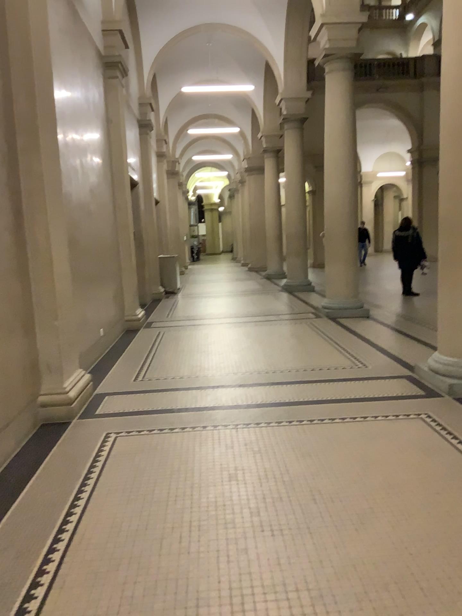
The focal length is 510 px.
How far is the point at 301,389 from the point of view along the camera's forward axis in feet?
15.0

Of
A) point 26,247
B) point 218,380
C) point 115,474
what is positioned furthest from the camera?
point 218,380

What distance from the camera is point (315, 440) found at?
11.4ft

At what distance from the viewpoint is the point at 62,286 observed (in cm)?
422

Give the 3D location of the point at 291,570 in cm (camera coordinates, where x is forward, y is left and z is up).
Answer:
(213, -25, -112)

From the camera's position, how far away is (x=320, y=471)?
9.86 feet

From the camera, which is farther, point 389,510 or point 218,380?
point 218,380

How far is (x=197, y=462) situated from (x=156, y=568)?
103cm

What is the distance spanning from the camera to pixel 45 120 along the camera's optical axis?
13.2ft

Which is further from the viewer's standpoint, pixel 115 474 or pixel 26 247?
pixel 26 247

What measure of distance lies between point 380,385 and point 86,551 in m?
3.03

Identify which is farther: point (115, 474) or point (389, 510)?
point (115, 474)

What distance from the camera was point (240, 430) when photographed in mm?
3695

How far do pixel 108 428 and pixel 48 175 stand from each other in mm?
2015

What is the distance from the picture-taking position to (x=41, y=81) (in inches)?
156

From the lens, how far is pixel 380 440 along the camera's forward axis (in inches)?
134

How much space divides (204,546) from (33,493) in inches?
45.2

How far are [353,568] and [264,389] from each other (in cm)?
251

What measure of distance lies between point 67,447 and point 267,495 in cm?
152

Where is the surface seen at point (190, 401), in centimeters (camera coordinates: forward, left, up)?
(437, 34, -86)

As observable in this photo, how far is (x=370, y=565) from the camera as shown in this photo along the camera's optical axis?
7.00ft

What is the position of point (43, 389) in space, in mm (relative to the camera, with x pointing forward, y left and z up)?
(4035, 1473, -699)

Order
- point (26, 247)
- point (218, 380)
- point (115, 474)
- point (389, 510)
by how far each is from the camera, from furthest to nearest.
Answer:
point (218, 380), point (26, 247), point (115, 474), point (389, 510)
